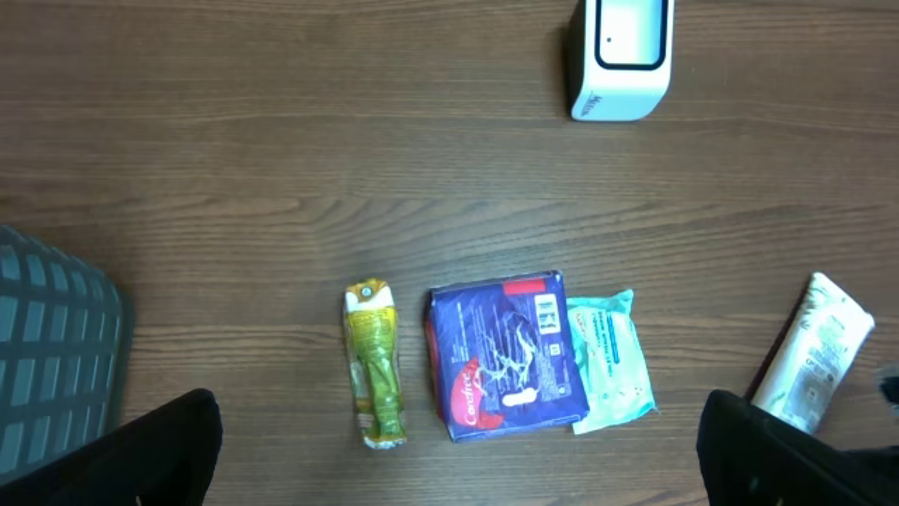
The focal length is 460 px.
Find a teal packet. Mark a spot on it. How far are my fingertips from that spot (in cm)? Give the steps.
Where the fingertips would meet: at (447, 415), depth ≈ 9.5 cm
Teal packet: at (610, 359), depth ≈ 41.5 cm
Forward = object depth − fingertip depth = 41.5 − 9.5 = 32.0 cm
Right of the fingertips ≈ 14.5 cm
Down from the fingertips ≈ 6.2 cm
Total distance = √(forward² + right² + down²) = √(32.0² + 14.5² + 6.2²) = 35.7 cm
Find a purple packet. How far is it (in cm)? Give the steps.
Location: (503, 367)
Opposite edges: (492, 280), (517, 430)
Size in the image = √((517 − 492)² + (430 − 280)²) = 152 px
Physical size ≈ 12.5 cm
Depth = focal length × physical size ÷ size in the image = 460 × 12.5 ÷ 152 = 37.8 cm
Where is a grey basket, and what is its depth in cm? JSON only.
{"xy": [66, 311], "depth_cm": 31.2}
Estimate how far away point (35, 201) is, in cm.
42.3
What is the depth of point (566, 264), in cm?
46.1
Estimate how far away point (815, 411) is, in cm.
44.2
